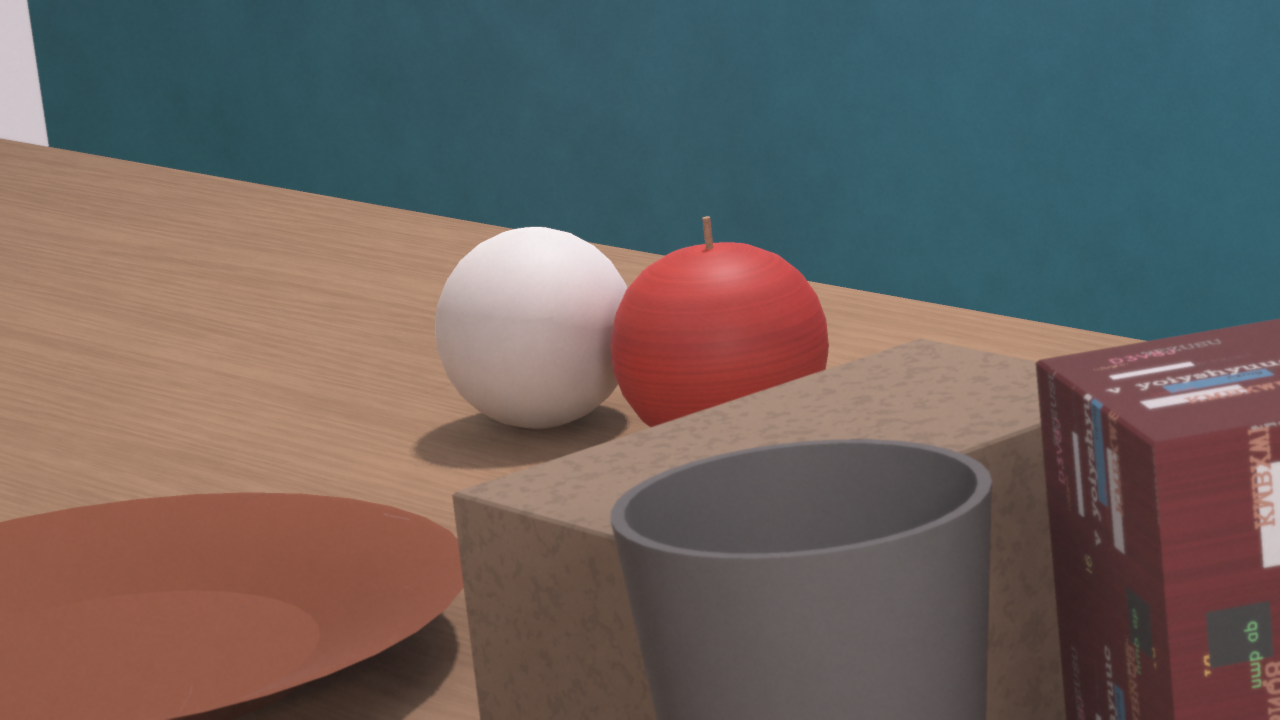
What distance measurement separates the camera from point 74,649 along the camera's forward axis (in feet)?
3.938

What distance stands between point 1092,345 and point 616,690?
452 millimetres

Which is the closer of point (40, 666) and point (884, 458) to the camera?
point (884, 458)

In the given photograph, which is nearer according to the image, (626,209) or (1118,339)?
(1118,339)

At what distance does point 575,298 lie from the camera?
4.436 ft

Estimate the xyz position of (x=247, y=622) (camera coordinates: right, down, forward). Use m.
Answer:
(-0.114, 0.076, 1.207)

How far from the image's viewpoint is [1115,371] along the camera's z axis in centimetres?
89.6

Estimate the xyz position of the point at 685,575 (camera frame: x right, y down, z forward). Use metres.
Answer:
(0.009, 0.045, 0.868)

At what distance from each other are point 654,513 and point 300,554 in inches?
13.44

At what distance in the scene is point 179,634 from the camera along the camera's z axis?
1.203 metres

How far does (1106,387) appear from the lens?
2.902 ft

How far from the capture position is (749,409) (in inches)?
42.30

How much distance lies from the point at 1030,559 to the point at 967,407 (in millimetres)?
44

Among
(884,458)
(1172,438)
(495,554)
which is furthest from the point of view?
(495,554)

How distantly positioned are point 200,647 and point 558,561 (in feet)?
0.714

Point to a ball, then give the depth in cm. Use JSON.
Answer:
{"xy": [530, 327], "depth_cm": 134.8}

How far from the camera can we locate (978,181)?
6.271 feet

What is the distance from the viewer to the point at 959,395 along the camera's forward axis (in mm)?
1066
